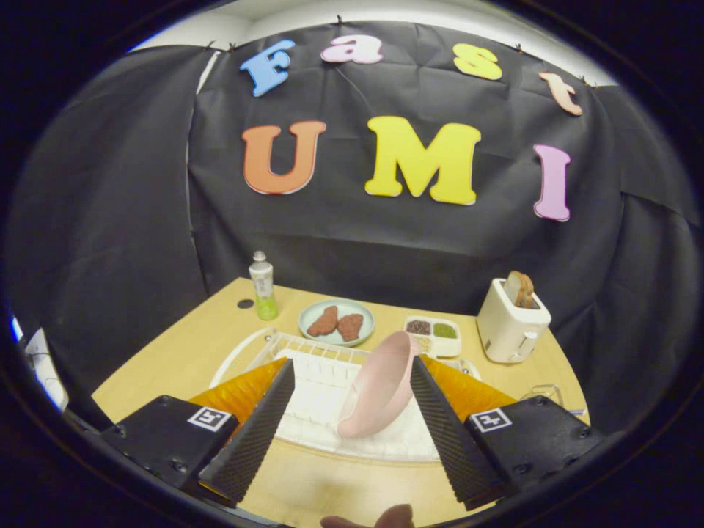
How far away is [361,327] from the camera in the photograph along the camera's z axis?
1.996 feet

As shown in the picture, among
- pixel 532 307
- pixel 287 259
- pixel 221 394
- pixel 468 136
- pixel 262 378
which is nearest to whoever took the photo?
pixel 221 394

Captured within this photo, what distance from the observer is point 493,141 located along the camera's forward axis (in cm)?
53.4

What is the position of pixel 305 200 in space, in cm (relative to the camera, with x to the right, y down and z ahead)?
(-15.1, -23.7, 73.3)

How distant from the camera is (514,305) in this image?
0.47 meters

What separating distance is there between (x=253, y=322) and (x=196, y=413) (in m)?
0.61

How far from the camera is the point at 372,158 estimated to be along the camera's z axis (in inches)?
25.30

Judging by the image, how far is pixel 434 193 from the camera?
0.65 metres

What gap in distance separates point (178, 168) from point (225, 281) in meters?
0.60

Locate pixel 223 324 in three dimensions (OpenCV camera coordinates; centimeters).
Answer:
(-36.9, 19.5, 58.2)

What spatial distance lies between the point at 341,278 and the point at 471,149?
2.148 feet

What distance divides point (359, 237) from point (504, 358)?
1.930ft

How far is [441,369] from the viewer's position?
11.5 cm

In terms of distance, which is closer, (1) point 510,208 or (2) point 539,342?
(2) point 539,342

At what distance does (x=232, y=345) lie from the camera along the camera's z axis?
500mm

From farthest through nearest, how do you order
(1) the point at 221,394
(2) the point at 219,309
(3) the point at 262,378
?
(2) the point at 219,309, (3) the point at 262,378, (1) the point at 221,394

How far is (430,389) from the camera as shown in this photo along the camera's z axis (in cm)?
9.3

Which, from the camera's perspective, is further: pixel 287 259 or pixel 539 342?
pixel 287 259

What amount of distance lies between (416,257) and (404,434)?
58.3 centimetres

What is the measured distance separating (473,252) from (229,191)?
2.933ft

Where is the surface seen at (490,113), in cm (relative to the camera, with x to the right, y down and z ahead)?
(43.1, -55.4, 48.9)

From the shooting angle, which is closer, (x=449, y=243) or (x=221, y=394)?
(x=221, y=394)

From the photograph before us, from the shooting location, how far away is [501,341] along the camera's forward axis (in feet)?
1.47
